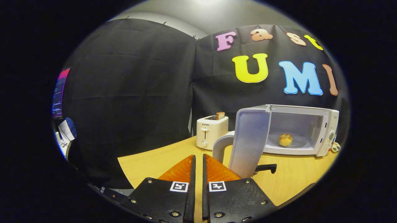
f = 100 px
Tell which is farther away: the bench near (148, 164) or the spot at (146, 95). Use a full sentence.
Between the bench near (148, 164) and the spot at (146, 95), the one lying at greater depth is the spot at (146, 95).

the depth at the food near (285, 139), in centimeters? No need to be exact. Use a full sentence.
Along the camera's viewing axis, the food near (285, 139) is 30 centimeters out.

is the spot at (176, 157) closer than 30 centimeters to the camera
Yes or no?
no

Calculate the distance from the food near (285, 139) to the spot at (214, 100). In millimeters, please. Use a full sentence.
The real-world distance between the food near (285, 139) and the spot at (214, 100) is approximately 673 millimeters.

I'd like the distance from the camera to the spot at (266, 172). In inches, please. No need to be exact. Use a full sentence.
Measured from the camera, the spot at (266, 172) is 9 inches away.

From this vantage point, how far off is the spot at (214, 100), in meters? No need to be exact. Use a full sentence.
The spot at (214, 100) is at a depth of 0.87 meters.

